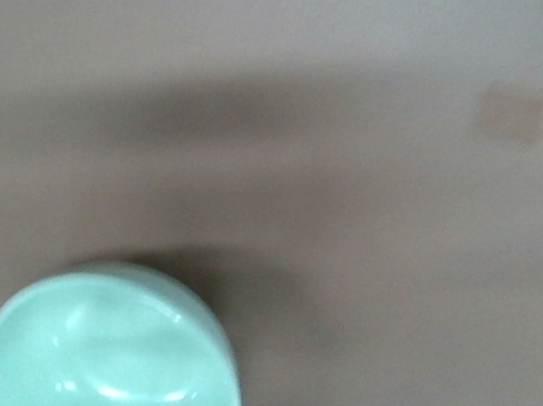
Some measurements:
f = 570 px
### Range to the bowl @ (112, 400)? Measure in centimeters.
I'd estimate 30.1 centimeters.

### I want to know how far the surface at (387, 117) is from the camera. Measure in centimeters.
26.8 centimeters.

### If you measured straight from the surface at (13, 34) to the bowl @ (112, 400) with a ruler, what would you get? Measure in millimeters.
That's roughly 199 millimeters.

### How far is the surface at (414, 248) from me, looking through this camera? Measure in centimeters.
I'd estimate 28.8 centimeters.

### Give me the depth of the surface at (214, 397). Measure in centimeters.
It's about 28.3 centimeters away.

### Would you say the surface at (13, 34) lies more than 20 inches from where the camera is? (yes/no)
no

